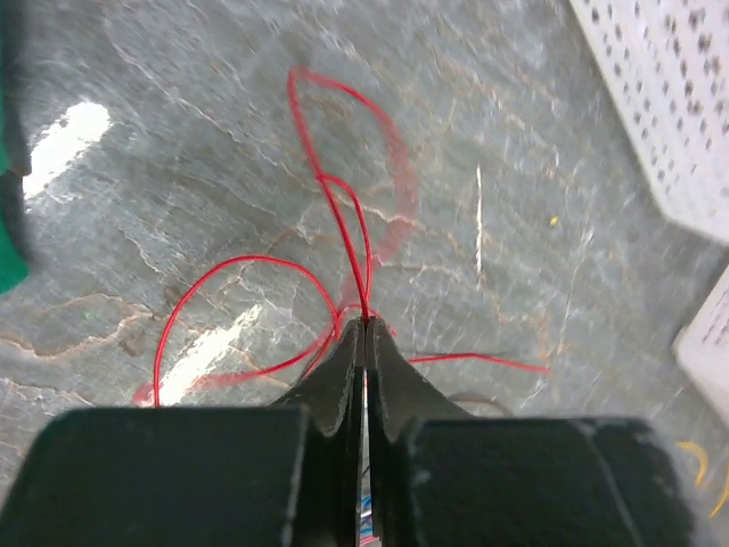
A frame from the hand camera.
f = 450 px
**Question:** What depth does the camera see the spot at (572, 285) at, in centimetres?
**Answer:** 28.7cm

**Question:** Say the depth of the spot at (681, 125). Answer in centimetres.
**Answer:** 22.5cm

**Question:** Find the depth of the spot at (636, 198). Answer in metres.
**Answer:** 0.296m

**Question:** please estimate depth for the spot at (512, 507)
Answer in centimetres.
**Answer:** 2.9cm

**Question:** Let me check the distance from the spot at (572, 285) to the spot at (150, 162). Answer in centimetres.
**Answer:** 25.0cm

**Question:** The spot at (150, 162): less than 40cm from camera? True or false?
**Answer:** true

